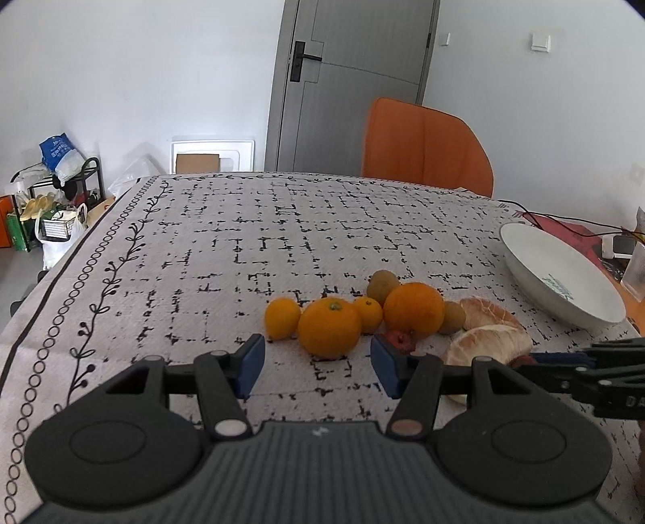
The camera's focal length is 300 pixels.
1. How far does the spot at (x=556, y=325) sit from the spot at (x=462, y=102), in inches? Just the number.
55.5
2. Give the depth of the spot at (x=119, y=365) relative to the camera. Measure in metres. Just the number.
0.143
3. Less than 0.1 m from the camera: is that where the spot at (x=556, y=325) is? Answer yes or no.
No
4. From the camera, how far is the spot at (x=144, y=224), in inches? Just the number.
11.0
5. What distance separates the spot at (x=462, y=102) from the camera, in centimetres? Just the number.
121.4
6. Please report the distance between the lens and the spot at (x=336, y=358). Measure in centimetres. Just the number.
18.3
